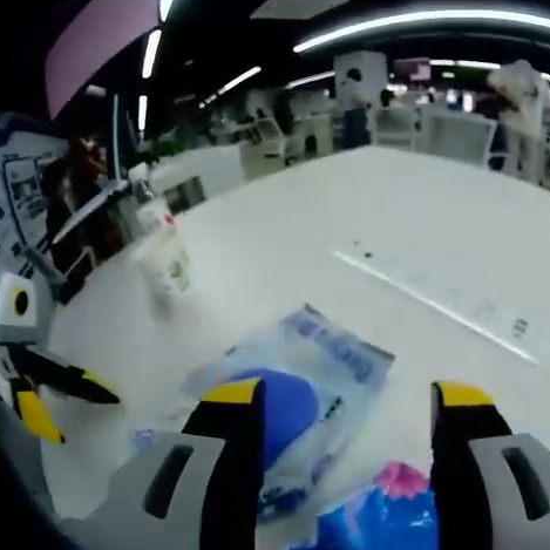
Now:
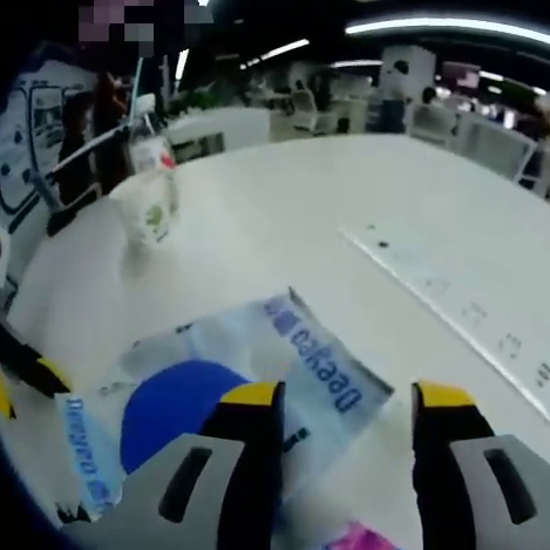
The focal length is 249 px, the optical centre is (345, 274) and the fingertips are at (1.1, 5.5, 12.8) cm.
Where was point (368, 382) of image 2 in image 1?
[376, 355]
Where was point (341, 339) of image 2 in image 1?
[351, 330]
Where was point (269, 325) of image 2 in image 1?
[295, 333]
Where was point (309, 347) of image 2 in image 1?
[328, 342]
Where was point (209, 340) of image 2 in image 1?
[251, 354]
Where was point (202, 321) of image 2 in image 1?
[242, 342]
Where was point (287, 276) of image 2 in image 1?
[298, 295]
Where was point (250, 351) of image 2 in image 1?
[285, 354]
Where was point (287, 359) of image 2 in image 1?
[314, 353]
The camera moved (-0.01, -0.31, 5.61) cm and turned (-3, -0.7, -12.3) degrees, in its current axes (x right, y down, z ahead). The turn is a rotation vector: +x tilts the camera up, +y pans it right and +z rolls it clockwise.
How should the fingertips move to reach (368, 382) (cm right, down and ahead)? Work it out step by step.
In image 1: (376, 355)
Lens distortion: too large to triangulate
Estimated depth ≈ 12.3 cm
Right of the camera ≈ 1.2 cm
Down from the camera ≈ 5.8 cm
From the fingertips = (right, down, depth) − fingertips = (1.2, 5.8, 12.3) − (1.1, 5.5, 12.8) = (0.1, 0.3, -0.5) cm
Would the fingertips close on that exact spot? yes
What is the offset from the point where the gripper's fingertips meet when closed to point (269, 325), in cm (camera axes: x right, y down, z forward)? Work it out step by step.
In image 1: (295, 333)
Lens distortion: small
With the camera's turn undone = (295, 333) rotated by (3, 0.7, 12.3) degrees = (289, 308)
Parallax in x = 289 − 269 = 20 px
Pixels from centre = 289 − 345 = -56 px
Depth = (focal length × move right − pixels from centre × move ahead) ÷ parallax = (249 × (-0.01) − (-56) × 5.61) ÷ 20 = (-2.49 − (-314.16)) ÷ 20 = 311.67 ÷ 20 = 15.6 cm
Right of the camera ≈ -5.0 cm
Down from the camera ≈ 3.4 cm
From the fingertips = (right, down, depth) − fingertips = (-5.0, 3.4, 15.6) − (1.1, 5.5, 12.8) = (-6.1, -2.1, 2.8) cm
Would the fingertips close on that exact spot? no
